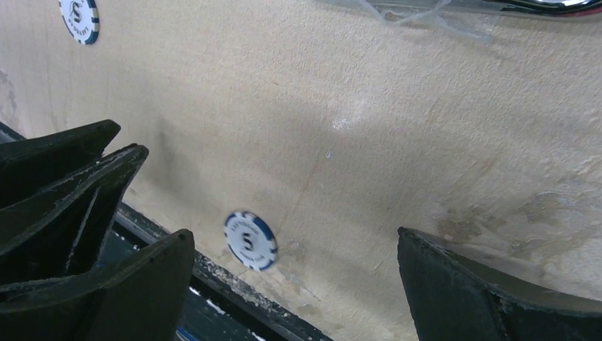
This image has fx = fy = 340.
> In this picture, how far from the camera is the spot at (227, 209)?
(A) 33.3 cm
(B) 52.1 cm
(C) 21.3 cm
(C) 21.3 cm
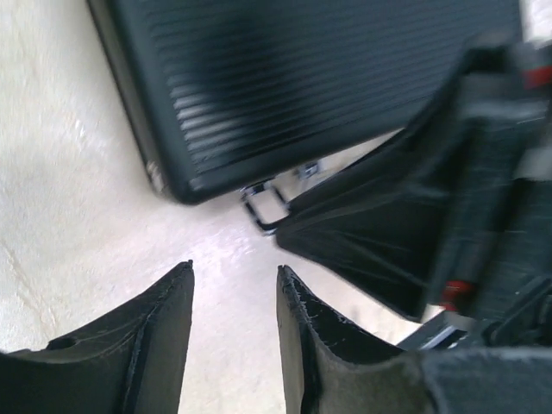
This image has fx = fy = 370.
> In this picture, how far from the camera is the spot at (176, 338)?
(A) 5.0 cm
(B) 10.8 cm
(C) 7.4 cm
(B) 10.8 cm
